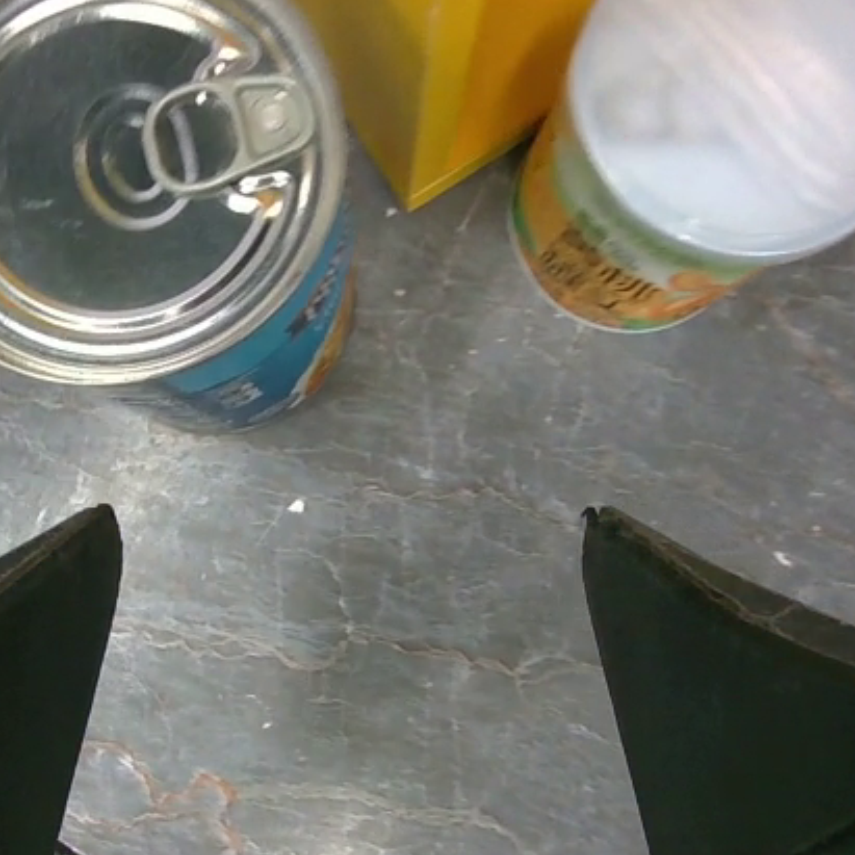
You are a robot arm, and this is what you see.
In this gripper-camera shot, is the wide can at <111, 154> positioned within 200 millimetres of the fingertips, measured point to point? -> Yes.
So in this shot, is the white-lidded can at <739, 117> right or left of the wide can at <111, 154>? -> Right.
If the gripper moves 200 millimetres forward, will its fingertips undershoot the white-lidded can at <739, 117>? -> No.
